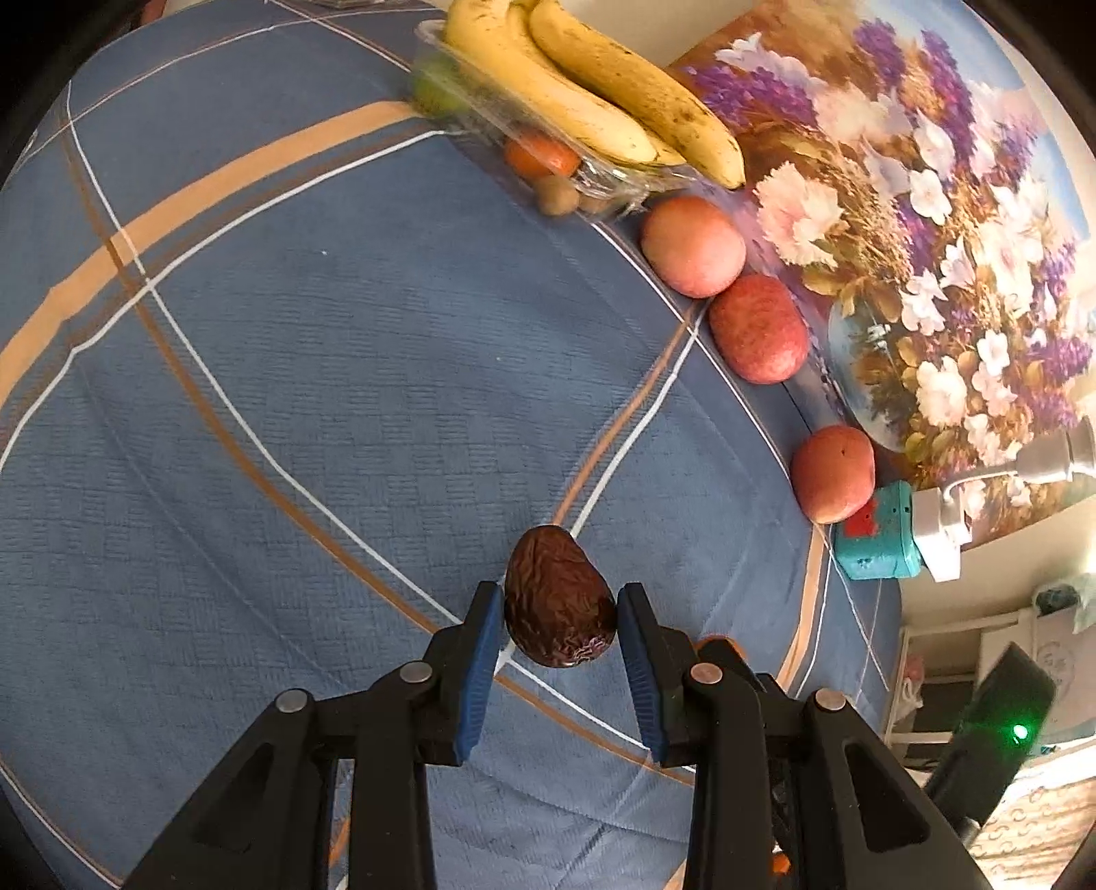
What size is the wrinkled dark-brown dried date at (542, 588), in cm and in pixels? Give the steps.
True span ≈ 4.3 cm
Opposite edges: (513, 549), (595, 659)
Span in pixels = √((595 - 513)² + (659 - 549)²) = 137 px
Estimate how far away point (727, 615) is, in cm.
21.7
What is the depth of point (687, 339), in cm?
24.5
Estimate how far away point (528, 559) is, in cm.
12.6
